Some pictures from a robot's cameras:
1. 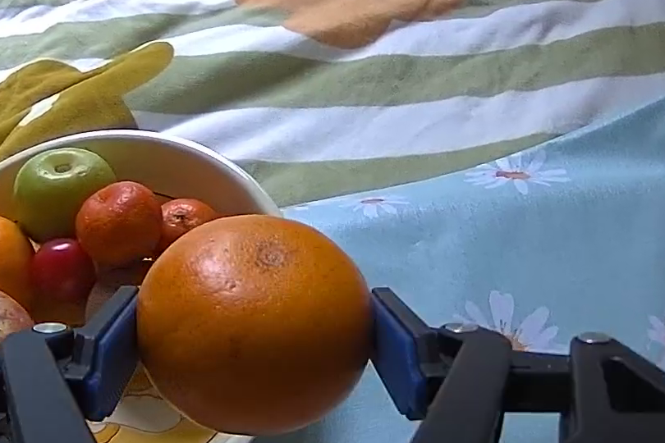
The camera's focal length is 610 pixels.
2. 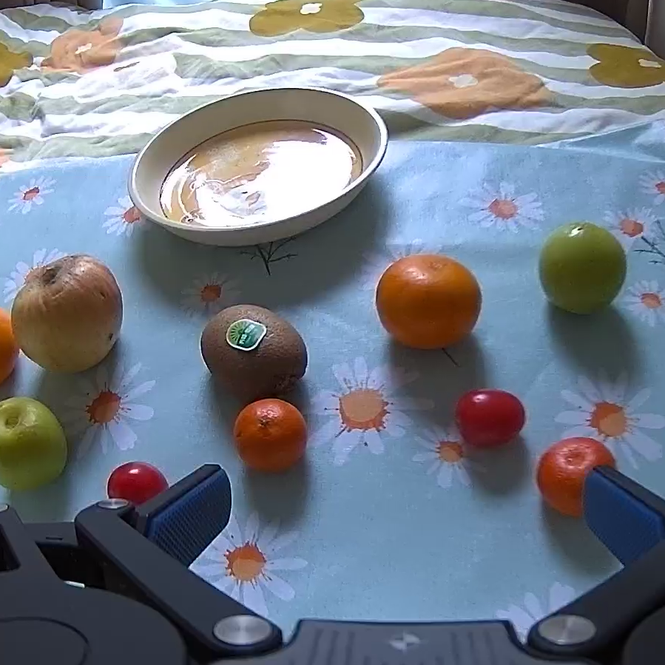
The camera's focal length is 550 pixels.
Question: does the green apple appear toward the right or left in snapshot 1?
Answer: left

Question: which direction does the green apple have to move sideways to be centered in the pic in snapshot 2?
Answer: right

